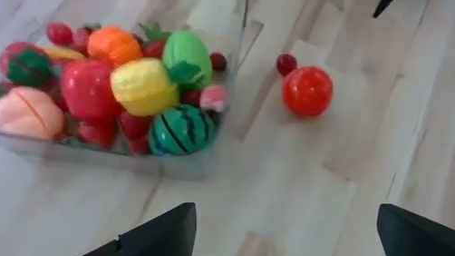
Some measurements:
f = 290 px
Question: Someone wants to drag the red ball-shaped fruit at <58, 31> to the red ball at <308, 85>. Do they drag it right or left in the picture?
Answer: Right

Question: Which direction, right or left, gets the small dark-red berry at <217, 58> over to the red ball-shaped fruit at <58, 31>?
Answer: Left

Question: With the striped green melon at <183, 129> as the goal, is the required motion of the red ball-shaped fruit at <58, 31> to the left or to the right in the image?
Answer: Right

Question: Compared with the red ball, is the striped green melon down or up in the picture?
Answer: Down

Question: vertically in the picture, does the red ball-shaped fruit at <58, 31> go down or up to reach the striped green melon?
Answer: Down

Question: Relative to where the striped green melon is in the frame, is the small dark-red berry up or down?
Answer: Up

